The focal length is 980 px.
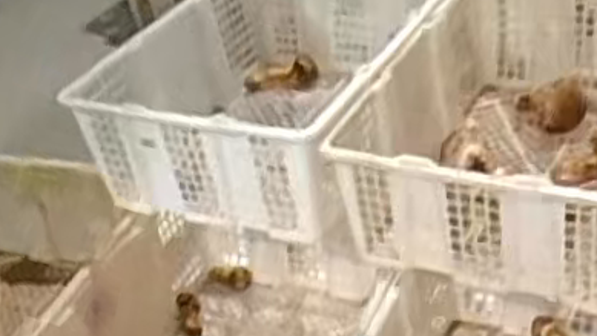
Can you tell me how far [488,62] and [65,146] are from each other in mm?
1113

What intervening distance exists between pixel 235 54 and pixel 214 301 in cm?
36.8

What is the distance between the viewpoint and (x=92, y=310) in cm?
115.5

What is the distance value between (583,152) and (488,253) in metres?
0.291

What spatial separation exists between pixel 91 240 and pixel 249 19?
0.410m

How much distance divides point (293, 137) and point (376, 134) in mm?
123

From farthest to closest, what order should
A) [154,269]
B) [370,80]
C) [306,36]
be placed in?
[306,36]
[154,269]
[370,80]

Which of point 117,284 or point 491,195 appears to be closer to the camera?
point 491,195

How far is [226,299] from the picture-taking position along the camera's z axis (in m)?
1.334

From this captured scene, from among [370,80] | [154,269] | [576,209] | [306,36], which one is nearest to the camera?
[576,209]

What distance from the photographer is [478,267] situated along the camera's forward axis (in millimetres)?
1034

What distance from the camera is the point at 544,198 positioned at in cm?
91.7

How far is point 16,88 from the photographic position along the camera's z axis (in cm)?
213.5

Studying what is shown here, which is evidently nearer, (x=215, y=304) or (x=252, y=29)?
(x=215, y=304)

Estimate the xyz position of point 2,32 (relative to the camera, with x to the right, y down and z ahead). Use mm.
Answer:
(-641, -291, 2150)

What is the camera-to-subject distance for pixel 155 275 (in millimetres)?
1283

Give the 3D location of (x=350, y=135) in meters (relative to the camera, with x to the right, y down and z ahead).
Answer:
(0.055, -0.034, 1.041)

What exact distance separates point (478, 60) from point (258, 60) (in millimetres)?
324

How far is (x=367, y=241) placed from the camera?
1.088 metres

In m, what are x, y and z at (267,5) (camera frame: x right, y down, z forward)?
(-0.046, -0.244, 1.493)

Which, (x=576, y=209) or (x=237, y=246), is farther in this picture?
(x=237, y=246)

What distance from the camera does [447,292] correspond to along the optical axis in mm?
1282

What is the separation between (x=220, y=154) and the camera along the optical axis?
3.588 feet
